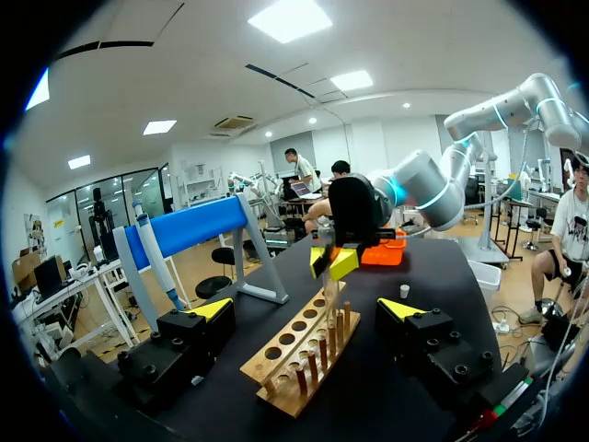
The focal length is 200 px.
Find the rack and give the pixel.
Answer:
(299, 349)

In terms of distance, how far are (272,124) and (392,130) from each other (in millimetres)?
3111

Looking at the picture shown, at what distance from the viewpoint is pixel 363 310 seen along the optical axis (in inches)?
15.16

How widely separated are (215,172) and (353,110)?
381.3cm

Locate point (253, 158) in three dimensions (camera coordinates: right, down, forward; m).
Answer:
(-1.628, -2.319, 5.881)

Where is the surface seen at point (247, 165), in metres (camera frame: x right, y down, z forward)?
(-1.765, -2.030, 5.668)

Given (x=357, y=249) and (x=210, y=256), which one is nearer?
(x=357, y=249)

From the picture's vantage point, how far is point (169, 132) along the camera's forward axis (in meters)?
2.988

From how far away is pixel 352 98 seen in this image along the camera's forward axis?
125.44 inches

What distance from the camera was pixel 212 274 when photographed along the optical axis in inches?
96.63

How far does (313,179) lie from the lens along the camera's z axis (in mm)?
3250

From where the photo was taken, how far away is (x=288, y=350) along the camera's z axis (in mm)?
213

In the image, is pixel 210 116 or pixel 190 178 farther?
pixel 190 178

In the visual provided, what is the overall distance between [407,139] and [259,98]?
3.782 metres

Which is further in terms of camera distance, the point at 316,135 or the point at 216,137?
the point at 316,135

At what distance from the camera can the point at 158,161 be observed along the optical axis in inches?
167.11

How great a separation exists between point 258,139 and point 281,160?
1176 millimetres
